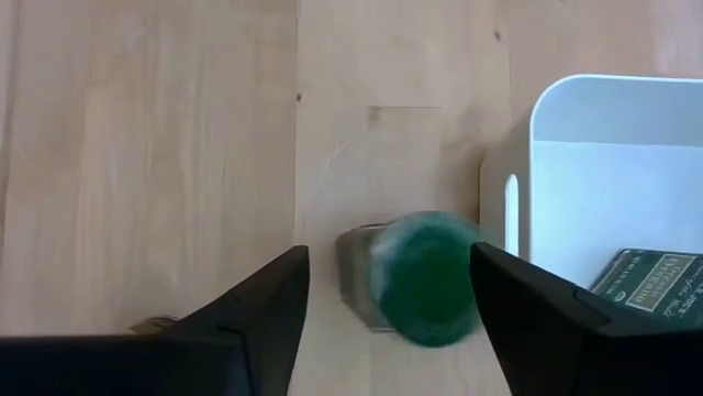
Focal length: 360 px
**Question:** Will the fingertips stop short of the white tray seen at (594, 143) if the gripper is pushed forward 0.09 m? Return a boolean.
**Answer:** True

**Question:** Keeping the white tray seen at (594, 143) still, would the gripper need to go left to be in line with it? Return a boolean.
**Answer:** False

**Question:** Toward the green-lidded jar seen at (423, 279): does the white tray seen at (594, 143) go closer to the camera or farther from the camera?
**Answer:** Closer

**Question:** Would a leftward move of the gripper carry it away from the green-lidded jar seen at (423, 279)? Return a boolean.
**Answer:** True

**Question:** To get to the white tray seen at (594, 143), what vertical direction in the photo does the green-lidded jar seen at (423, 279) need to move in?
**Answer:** Up

